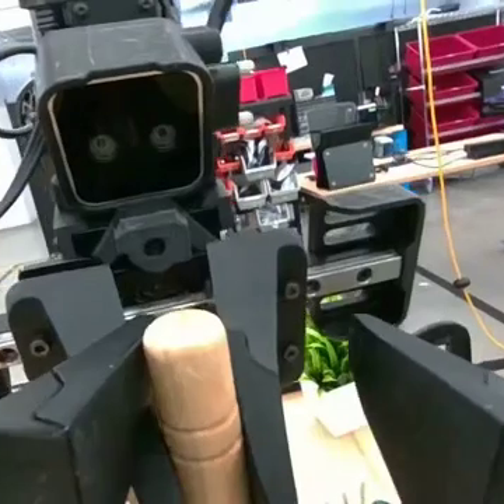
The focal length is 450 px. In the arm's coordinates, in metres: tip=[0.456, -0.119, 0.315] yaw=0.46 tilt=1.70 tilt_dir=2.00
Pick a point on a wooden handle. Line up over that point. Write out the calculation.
Wooden handle: at (185, 338)
Where the gripper would land: (253, 361)
Error right in the image ≈ -0.013 m
Error up in the image ≈ -0.024 m (measured parallel to the ground, though from here the point appears above the landing spot)
Image right, in the arm's axes = (cos(yaw), sin(yaw)) = (cos(0.46), sin(0.46)) = (0.896, 0.444)
Image up, in the arm's axes = (-sin(yaw), cos(yaw)) = (-0.444, 0.896)
Move = error right · image right + error up · image up = -0.013 · (0.896, 0.444) + (-0.024) · (-0.444, 0.896) = (-0.001, -0.027) m
New position = tip + move = (0.456, -0.119) + (-0.001, -0.027) = (0.455, -0.146) m
Distance to move = √((-0.001)² + (-0.027)²) = 0.027 m
Lined up already (within 0.02 m)? 0.027 ≥ 0.02, so no
